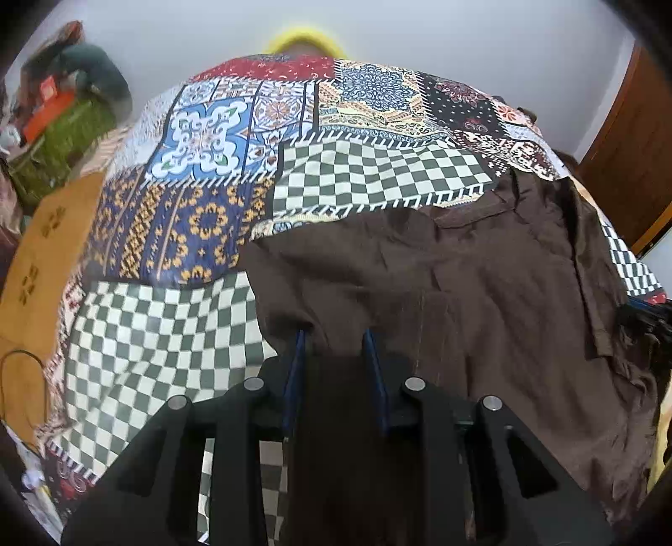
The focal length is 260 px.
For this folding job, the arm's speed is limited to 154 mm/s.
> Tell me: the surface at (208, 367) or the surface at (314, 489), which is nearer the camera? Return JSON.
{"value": "surface at (314, 489)"}
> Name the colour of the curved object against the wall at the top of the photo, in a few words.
Bright yellow
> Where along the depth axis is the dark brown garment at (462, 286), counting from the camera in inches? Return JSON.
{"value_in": 4.8}
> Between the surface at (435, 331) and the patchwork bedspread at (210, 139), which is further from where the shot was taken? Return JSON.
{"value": "patchwork bedspread at (210, 139)"}
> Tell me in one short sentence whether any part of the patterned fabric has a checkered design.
Yes, parts of the patterned fabric have a checkered design.
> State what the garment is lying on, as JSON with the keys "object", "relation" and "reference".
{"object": "garment", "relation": "on", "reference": "patchwork bedspread"}
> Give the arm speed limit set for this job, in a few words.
154 mm/s
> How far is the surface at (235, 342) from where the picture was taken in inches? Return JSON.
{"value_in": 6.1}
